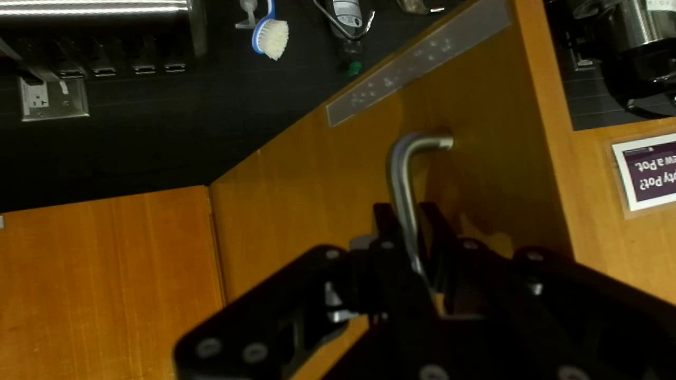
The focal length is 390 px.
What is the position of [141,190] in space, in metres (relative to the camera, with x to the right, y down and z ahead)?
(-0.387, 0.001, 0.762)

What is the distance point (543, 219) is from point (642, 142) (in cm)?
75.0

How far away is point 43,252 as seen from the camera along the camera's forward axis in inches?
17.38

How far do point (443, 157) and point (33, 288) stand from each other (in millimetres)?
484

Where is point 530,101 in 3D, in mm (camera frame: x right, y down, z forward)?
(66, -30, 133)

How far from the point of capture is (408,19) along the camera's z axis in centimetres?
97.9

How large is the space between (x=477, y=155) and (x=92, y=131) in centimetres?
80.9

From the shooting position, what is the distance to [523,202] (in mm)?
138

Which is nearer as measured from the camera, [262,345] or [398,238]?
[262,345]

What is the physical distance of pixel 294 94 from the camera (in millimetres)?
868

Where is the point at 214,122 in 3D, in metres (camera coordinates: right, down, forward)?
(-0.259, -0.142, 0.815)

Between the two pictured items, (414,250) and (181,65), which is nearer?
(414,250)

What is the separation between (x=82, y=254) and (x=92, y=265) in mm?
17

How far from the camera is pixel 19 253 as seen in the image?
17.13 inches

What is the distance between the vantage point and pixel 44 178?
0.72 m

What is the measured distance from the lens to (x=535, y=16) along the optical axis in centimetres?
13.5

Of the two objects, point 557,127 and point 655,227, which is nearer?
point 557,127

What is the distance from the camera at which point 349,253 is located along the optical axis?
0.12m

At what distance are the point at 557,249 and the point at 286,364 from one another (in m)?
0.09

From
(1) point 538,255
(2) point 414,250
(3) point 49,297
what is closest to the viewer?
(1) point 538,255

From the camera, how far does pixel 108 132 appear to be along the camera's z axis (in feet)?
2.50

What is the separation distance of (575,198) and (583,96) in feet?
3.90

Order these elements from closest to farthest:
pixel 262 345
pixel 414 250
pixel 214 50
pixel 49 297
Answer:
pixel 262 345 → pixel 414 250 → pixel 49 297 → pixel 214 50
